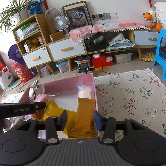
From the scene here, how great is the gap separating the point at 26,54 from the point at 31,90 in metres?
0.965

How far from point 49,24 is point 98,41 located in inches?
23.51

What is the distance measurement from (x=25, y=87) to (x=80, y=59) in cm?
83.8

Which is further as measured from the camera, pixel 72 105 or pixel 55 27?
pixel 55 27

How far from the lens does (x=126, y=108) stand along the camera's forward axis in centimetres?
21.4

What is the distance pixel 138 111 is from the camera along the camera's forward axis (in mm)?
193

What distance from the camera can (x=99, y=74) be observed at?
95.3cm

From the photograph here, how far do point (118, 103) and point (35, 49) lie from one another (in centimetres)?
107.5

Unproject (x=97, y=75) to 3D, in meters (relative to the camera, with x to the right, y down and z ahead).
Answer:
(0.145, -0.077, 0.954)

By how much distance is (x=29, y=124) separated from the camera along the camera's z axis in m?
0.073

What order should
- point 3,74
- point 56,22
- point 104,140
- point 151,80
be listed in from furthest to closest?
1. point 3,74
2. point 56,22
3. point 151,80
4. point 104,140

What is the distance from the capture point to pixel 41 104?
187 millimetres

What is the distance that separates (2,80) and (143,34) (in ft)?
6.993

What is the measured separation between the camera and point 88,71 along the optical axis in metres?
1.034

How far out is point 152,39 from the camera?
768 mm

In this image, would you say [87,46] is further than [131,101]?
Yes

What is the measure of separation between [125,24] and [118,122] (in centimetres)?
104.6

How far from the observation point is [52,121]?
0.082 meters

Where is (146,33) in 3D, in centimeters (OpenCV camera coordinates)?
(68.0, -54.9, 75.3)

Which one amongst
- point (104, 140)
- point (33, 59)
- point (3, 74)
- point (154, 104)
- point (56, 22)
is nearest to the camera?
point (104, 140)

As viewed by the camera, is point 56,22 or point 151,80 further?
point 56,22

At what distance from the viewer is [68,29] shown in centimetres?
100.4

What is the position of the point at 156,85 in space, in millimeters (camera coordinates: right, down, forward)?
(239, 3, 240)
